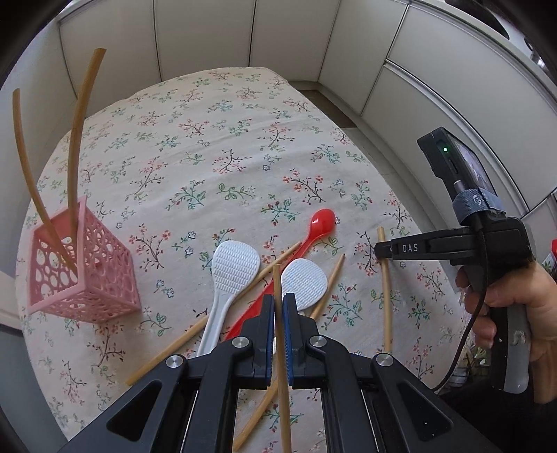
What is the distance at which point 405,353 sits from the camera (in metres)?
0.20

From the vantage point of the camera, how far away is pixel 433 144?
11.7 cm

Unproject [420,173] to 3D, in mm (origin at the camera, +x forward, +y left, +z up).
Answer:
(665, -543, 277)

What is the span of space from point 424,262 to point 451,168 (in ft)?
0.60

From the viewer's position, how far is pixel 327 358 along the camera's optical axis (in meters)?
0.06

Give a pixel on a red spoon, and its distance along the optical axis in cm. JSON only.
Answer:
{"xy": [321, 219], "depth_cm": 24.3}

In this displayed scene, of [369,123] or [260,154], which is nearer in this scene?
[260,154]

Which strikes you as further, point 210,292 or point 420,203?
point 420,203

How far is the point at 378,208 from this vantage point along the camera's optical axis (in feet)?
0.90

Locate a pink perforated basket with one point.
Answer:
(83, 275)

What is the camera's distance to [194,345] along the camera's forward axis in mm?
176

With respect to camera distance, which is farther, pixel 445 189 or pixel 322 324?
pixel 445 189

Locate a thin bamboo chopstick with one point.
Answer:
[280, 348]

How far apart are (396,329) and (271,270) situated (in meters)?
0.16

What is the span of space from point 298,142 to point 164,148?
0.21 m

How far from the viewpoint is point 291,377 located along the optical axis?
6.2cm

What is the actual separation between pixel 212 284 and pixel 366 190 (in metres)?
0.24

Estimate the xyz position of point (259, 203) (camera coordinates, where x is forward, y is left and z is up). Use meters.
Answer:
(0.250, 0.024, 0.049)

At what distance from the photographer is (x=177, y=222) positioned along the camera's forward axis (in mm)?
224

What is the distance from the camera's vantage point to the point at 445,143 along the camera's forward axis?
10.7cm
